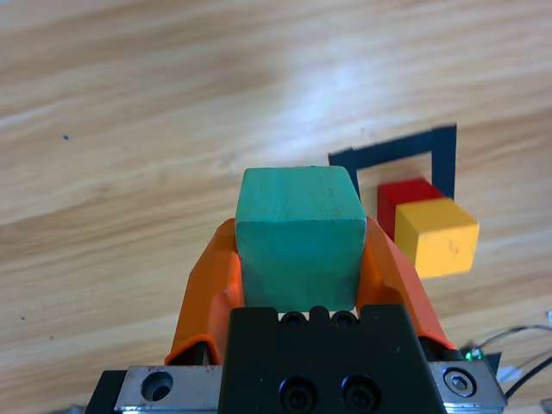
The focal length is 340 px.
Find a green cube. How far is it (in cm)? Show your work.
Pixel: (299, 237)
Edge pixels: (236, 239), (365, 239)
Size in pixels = 365 − 236 = 129 px
True size ≈ 4.2 cm
Distance from the camera = focal length × true size / size in pixels = 340 × 4.2 / 129 = 11.1 cm
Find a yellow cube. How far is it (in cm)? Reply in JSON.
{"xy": [437, 237], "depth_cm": 21.9}
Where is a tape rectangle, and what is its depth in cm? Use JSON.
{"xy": [442, 153], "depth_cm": 27.6}
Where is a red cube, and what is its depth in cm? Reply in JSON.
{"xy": [404, 197], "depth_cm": 26.3}
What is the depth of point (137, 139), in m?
0.255
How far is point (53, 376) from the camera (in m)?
0.382
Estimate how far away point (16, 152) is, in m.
0.254
